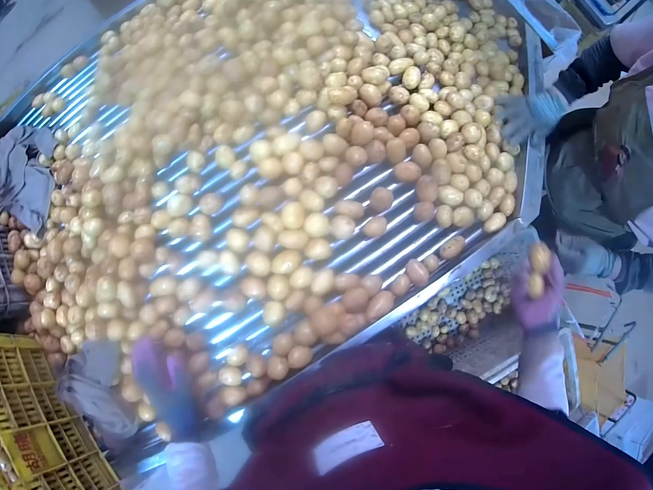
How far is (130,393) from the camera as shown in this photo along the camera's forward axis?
479mm

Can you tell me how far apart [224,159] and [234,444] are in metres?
0.506

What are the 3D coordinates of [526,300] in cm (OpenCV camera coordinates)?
(33.3, 9.3, 46.3)

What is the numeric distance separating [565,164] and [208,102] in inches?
30.01

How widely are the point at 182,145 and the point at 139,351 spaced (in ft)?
1.228

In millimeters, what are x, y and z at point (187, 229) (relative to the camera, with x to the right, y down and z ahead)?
(-244, -27, 541)

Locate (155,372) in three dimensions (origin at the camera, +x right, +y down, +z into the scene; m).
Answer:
(-0.262, 0.200, 0.432)

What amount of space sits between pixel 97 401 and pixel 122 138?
1.632ft

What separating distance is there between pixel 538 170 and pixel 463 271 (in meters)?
0.289

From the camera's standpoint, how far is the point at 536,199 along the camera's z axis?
567 millimetres

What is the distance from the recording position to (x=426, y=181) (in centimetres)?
57.1

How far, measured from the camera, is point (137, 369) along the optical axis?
0.448 metres

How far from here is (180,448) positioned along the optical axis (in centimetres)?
38.3

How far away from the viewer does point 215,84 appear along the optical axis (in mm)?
526

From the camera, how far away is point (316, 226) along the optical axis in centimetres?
55.3

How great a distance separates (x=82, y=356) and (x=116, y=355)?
0.295 ft

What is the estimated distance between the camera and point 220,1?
0.574 meters

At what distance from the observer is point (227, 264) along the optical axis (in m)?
0.549
